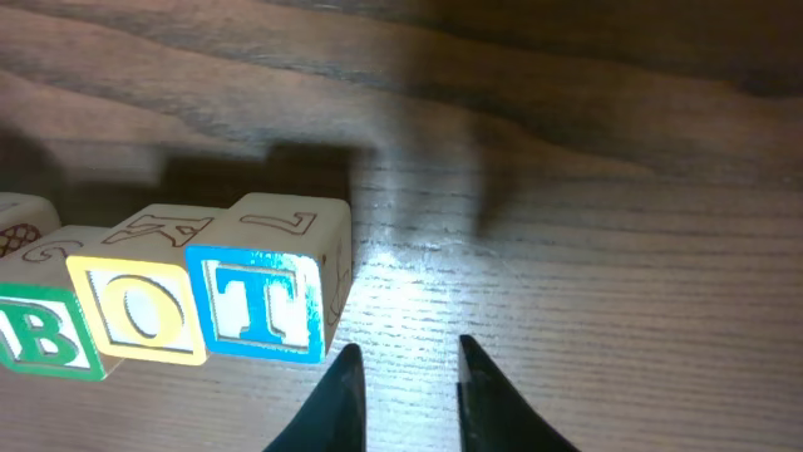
Lining the jaws up with the wooden block at pixel x=269, y=258 requires a translation of 2.7 cm left and 2.9 cm up.
To point right at the cube at pixel x=45, y=338, I need to shift 9.0 cm left and 0.2 cm up.
